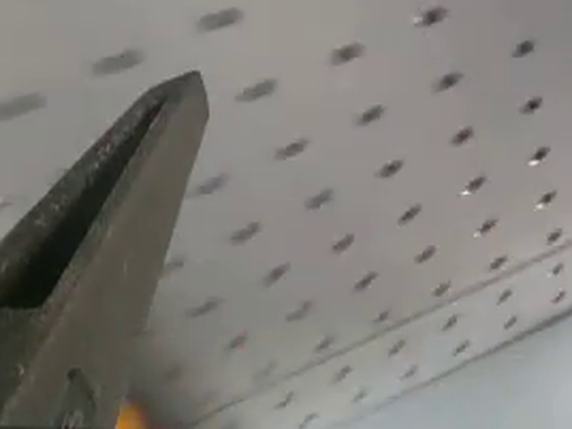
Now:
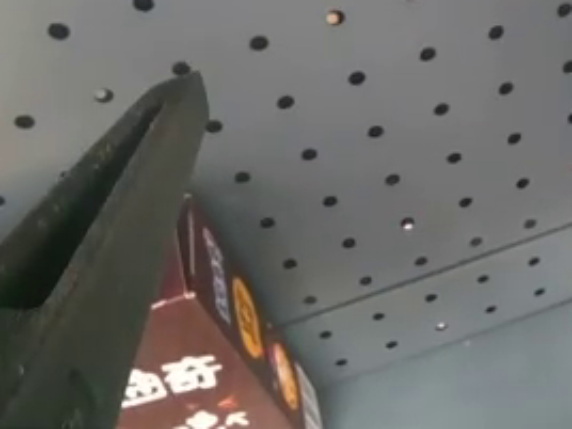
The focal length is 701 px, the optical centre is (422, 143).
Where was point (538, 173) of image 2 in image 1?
[445, 243]
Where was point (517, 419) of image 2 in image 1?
out of view
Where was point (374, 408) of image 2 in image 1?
out of view
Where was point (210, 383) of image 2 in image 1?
out of view
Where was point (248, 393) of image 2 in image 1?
out of view
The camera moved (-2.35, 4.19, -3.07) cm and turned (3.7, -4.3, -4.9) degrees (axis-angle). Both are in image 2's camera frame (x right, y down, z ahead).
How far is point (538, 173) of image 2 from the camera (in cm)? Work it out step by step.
Same point in image 1: (445, 243)
Lens distortion: small
With the camera's turn undone = (445, 243) rotated by (-3.7, 4.3, 4.9) degrees = (488, 294)
Parallax in y = 294 - 173 = 121 px
Pixels from centre = 294 - 143 = 151 px
Depth = (focal length * move down - pixels from centre * move ahead) / parallax = (701 * 4.19 - 151 * (-3.07)) / 121 = (2937.19 - (-463.57)) / 121 = 3400.76 / 121 = 28.1 cm
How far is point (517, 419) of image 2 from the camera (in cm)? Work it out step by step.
Same point in image 1: out of view, so can't triangulate
Depth ~ 30.6 cm
